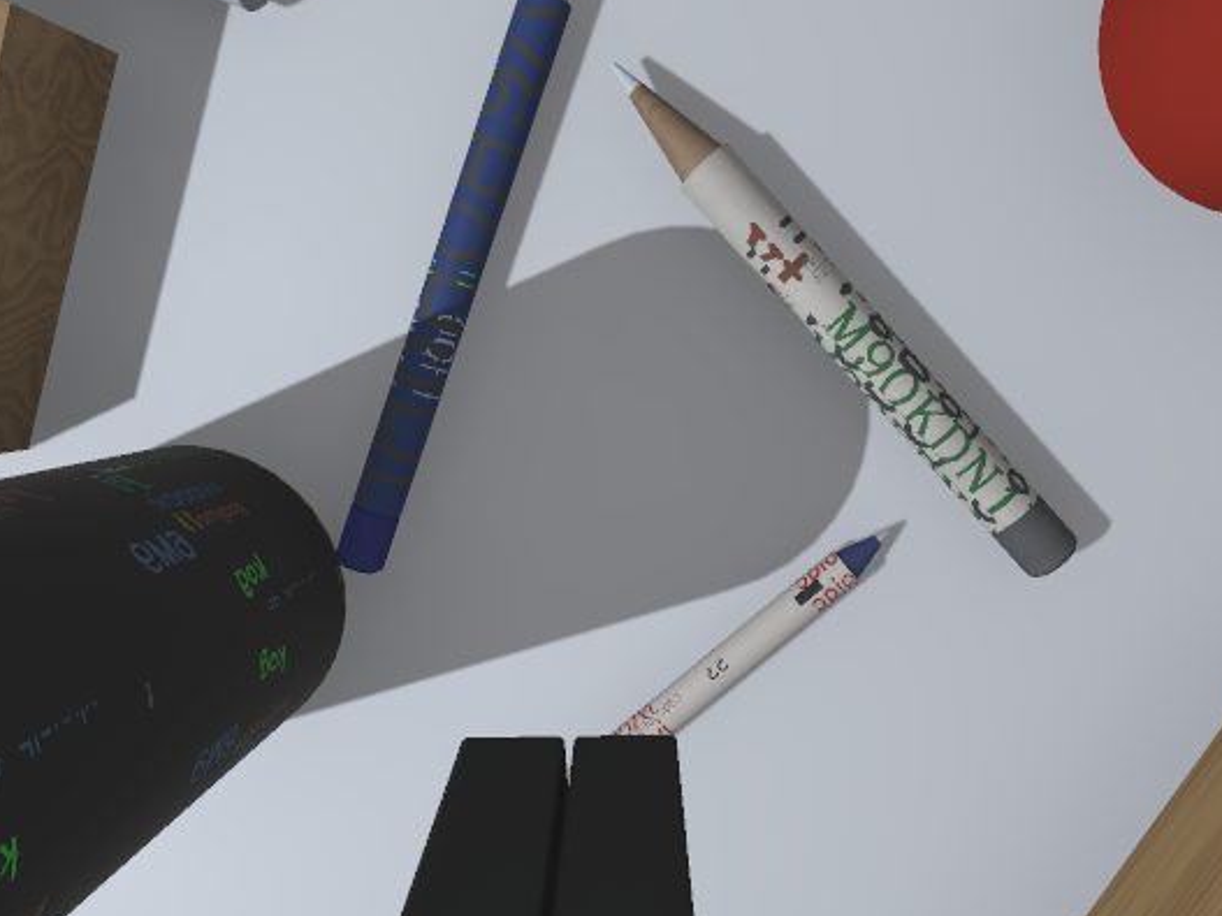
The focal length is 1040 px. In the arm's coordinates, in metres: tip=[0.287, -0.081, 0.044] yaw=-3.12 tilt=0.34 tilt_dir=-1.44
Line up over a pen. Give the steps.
Pen: pixel (754, 641)
Spot straight below the gripper: (654, 541)
Error right in the image ≈ 0.021 m
Error up in the image ≈ -0.019 m
Image right, in the arm's axes = (cos(yaw), sin(yaw)) = (cos(-3.12), sin(-3.12)) = (-1.000, -0.022)
Image up, in the arm's axes = (-sin(yaw), cos(yaw)) = (0.022, -1.000)
Move = error right × image right + error up × image up = 0.021 × (-1.000, -0.022) + (-0.019) × (0.022, -1.000) = (-0.021, 0.019) m
Target = tip + move = (0.287, -0.081) + (-0.021, 0.019) = (0.266, -0.062) m
Distance to move = √((-0.021)² + 0.019²) = 0.028 m
Lined up before the move (within 0.02 m)? 0.028 ≥ 0.02, so no
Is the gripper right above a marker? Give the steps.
Marker: pixel (856, 337)
Spot straight below the gripper: (654, 541)
Error right in the image ≈ 0.041 m
Error up in the image ≈ 0.043 m
Image right, in the arm's axes = (cos(yaw), sin(yaw)) = (cos(-3.12), sin(-3.12)) = (-1.000, -0.022)
Image up, in the arm's axes = (-sin(yaw), cos(yaw)) = (0.022, -1.000)
Move = error right × image right + error up × image up = 0.041 × (-1.000, -0.022) + 0.043 × (0.022, -1.000) = (-0.040, -0.044) m
Target = tip + move = (0.287, -0.081) + (-0.040, -0.044) = (0.247, -0.125) m
Distance to move = √((-0.040)² + (-0.044)²) = 0.059 m
Lined up (within 0.02 m)? 0.059 ≥ 0.02, so no
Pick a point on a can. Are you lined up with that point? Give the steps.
Can: pixel (112, 671)
Spot straight below the gripper: (654, 541)
Error right in the image ≈ -0.069 m
Error up in the image ≈ 0.000 m
Image right, in the arm's axes = (cos(yaw), sin(yaw)) = (cos(-3.12), sin(-3.12)) = (-1.000, -0.022)
Image up, in the arm's axes = (-sin(yaw), cos(yaw)) = (0.022, -1.000)
Move = error right × image right + error up × image up = -0.069 × (-1.000, -0.022) + 0.000 × (0.022, -1.000) = (0.069, 0.002) m
Target = tip + move = (0.287, -0.081) + (0.069, 0.002) = (0.356, -0.079) m
Distance to move = √(0.069² + 0.002²) = 0.069 m
Lined up (within 0.02 m)? 0.069 ≥ 0.02, so no
